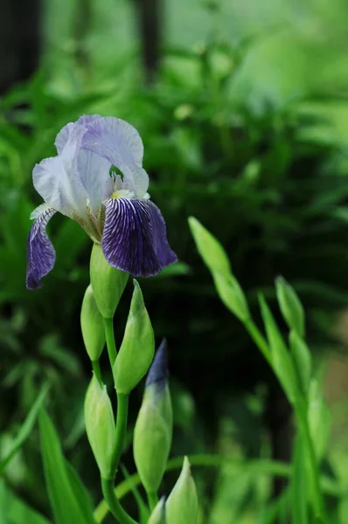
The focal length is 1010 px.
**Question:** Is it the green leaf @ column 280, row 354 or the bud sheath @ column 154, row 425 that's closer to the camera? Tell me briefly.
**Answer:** the bud sheath

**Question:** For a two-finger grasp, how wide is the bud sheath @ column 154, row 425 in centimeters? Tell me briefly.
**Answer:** Approximately 2.0 cm.

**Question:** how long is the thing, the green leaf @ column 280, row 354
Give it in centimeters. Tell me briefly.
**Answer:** 7.5 cm or so.

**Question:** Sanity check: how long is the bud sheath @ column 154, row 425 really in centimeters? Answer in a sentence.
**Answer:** I'd guess 8.6 cm.

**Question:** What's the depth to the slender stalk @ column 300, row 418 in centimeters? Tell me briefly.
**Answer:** Roughly 64.4 cm from the viewpoint.

